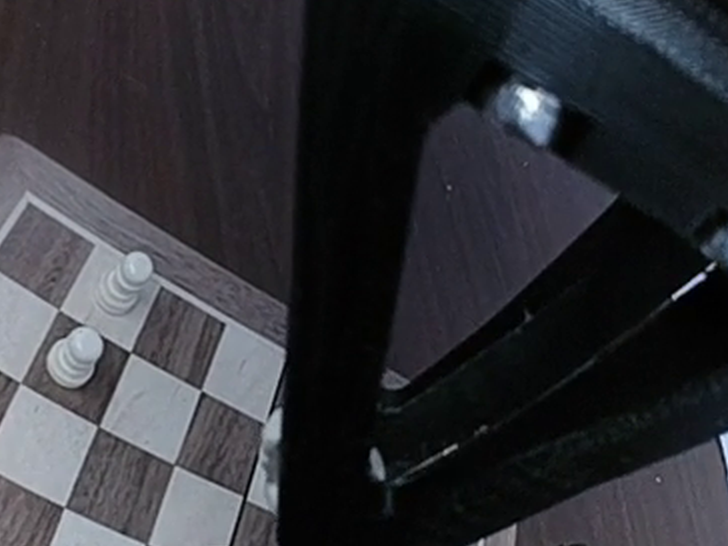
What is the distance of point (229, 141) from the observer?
1.099 feet

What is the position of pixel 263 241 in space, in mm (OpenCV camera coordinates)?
(-48, -15, 323)

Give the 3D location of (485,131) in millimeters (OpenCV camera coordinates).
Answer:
(92, -107, 502)

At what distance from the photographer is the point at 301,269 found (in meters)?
0.060

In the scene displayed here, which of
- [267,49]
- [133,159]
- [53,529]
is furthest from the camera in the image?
[267,49]

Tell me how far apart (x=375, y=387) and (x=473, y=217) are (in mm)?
385

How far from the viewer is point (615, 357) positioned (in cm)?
7.0

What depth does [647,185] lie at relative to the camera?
0.047 m

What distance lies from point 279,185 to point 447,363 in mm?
264

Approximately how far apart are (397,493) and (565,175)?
518 mm

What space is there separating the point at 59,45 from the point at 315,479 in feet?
0.946

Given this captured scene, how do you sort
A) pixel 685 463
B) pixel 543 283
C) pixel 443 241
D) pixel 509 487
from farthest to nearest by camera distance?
1. pixel 685 463
2. pixel 443 241
3. pixel 543 283
4. pixel 509 487

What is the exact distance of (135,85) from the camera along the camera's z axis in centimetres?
31.1

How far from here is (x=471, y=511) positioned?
0.073 m

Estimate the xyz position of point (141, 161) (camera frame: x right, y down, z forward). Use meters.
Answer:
(-0.102, -0.050, 0.296)

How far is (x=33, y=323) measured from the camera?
0.212m

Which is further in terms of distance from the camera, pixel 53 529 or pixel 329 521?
pixel 53 529

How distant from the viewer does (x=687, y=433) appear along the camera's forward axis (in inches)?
2.39

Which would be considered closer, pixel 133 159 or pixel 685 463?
pixel 133 159

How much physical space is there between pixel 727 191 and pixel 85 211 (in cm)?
23.8

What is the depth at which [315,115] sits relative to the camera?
0.049 m

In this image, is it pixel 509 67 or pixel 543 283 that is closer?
pixel 509 67

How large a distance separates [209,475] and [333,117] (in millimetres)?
207
